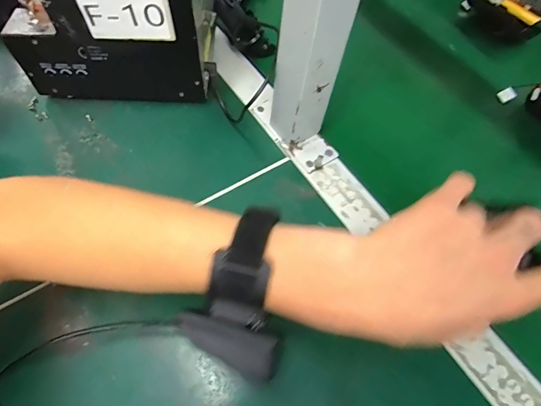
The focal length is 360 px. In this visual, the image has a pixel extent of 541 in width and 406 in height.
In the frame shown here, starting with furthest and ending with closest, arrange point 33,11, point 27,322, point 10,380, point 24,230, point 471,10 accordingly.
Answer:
1. point 471,10
2. point 33,11
3. point 27,322
4. point 10,380
5. point 24,230

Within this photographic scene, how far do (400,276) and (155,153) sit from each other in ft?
0.831

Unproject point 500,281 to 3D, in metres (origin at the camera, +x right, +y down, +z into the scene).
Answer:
(0.127, 0.043, 0.210)

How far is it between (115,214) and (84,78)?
204mm

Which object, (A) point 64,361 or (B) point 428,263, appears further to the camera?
(A) point 64,361

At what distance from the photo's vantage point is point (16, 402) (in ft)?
0.796

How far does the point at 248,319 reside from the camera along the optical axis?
0.753 feet

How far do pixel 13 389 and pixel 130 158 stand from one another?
8.10 inches

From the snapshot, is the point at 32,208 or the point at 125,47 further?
the point at 125,47

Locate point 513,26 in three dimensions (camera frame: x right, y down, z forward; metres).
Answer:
(0.295, -0.215, 0.452)

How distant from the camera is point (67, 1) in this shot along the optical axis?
0.279 meters

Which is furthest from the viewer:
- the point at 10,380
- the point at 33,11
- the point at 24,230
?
the point at 33,11

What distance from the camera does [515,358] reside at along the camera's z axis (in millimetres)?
289

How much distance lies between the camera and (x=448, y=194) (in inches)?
9.32

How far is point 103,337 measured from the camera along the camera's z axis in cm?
27.2

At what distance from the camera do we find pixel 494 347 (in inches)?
11.52

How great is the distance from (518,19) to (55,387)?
0.613 m

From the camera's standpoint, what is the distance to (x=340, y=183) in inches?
13.88

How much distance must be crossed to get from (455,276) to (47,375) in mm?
279

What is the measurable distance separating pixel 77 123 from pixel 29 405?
0.255 meters

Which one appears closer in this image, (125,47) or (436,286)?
(436,286)

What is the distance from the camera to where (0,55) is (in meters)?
0.421

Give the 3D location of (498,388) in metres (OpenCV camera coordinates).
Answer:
(0.164, 0.134, 0.277)
